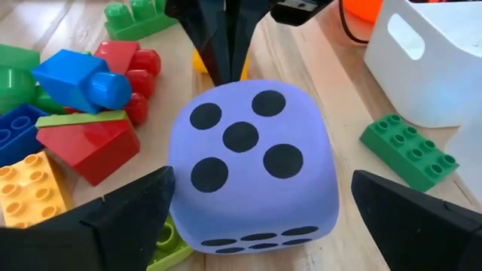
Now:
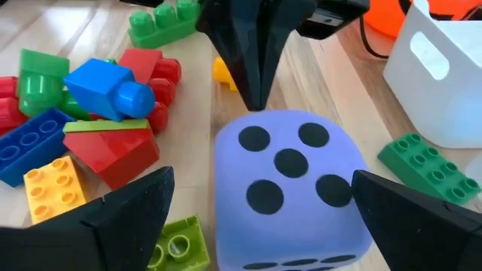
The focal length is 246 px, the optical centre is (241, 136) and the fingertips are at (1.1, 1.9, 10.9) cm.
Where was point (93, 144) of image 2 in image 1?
[68, 138]
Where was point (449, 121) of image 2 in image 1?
[427, 100]
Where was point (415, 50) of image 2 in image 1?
[392, 32]
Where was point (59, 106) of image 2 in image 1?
[32, 102]
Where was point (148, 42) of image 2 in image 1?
[126, 35]
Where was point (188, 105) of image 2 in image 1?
[169, 97]
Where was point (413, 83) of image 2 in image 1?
[392, 65]
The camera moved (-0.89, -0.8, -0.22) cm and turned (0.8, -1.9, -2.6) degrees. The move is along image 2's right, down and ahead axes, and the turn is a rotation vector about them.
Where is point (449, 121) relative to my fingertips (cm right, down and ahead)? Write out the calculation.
Same point in image 1: (427, 100)
Lens distortion: small
With the camera's turn undone = (427, 100) rotated by (-0.8, 1.9, 2.6) degrees = (441, 111)
Parallax in y = 111 - 121 = -10 px
Pixels from centre = 111 - 136 = -25 px
Depth = (focal length * move down - pixels from centre * move ahead) / parallax = (246 * (-0.8) - (-25) * (-0.22)) / (-10) = (-196.8 - 5.5) / (-10) = -202.3 / (-10) = 20.2 cm
Right of the camera: about 17.3 cm
Down from the camera: about -1.2 cm
From the fingertips = (right, down, depth) - fingertips = (17.3, -1.2, 20.2) - (1.1, 1.9, 10.9) = (16.2, -3.1, 9.3) cm
Between the fingers? no
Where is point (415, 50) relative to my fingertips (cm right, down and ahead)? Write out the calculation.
Same point in image 1: (392, 32)
Lens distortion: small
With the camera's turn undone = (392, 32) rotated by (-0.8, 1.9, 2.6) degrees = (407, 41)
Parallax in y = 41 - 50 = -9 px, too small to triangulate
Depth: about 23.7 cm
Right of the camera: about 17.0 cm
Down from the camera: about -8.3 cm
From the fingertips = (right, down, depth) - fingertips = (17.0, -8.3, 23.7) - (1.1, 1.9, 10.9) = (15.9, -10.2, 12.8) cm
Between the fingers? no
